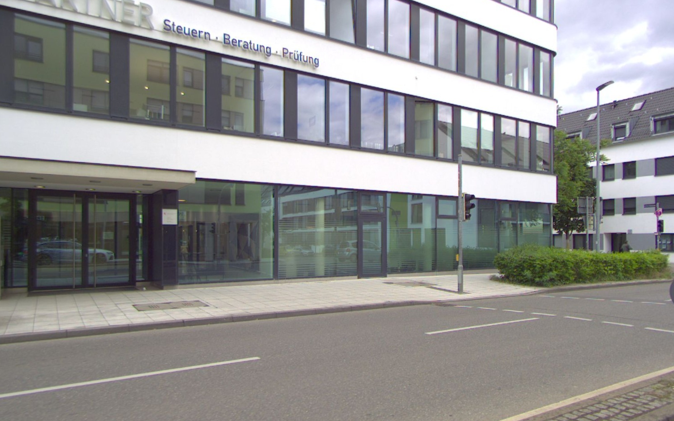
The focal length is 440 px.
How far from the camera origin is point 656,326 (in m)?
8.16

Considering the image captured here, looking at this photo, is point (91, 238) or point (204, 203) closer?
point (91, 238)

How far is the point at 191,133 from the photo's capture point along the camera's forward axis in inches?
511

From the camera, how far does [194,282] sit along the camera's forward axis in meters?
13.0

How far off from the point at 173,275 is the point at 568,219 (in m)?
34.1

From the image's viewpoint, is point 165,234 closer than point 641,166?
Yes

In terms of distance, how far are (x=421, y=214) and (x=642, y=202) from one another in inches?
1000

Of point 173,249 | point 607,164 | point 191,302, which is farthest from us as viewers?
point 607,164

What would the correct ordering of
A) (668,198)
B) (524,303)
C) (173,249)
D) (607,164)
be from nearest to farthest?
(524,303) < (173,249) < (668,198) < (607,164)

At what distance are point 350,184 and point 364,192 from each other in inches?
30.6

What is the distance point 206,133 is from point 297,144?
3.18 m

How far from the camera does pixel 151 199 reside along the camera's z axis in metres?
13.7

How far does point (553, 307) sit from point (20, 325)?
11.6m

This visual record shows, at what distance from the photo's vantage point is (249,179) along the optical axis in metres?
13.9

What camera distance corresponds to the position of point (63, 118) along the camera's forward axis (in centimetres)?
1110

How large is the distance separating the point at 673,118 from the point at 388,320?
36153 millimetres

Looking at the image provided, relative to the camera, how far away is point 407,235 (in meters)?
60.9

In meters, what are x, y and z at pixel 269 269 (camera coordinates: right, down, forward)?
(-2.26, 1.88, 14.46)

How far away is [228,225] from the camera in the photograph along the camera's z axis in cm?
3691

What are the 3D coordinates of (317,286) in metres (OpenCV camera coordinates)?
(-0.67, 2.38, 14.25)

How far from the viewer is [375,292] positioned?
43.2 feet

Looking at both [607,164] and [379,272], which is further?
[607,164]

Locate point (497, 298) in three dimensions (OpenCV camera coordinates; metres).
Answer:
(4.62, 2.47, 13.04)
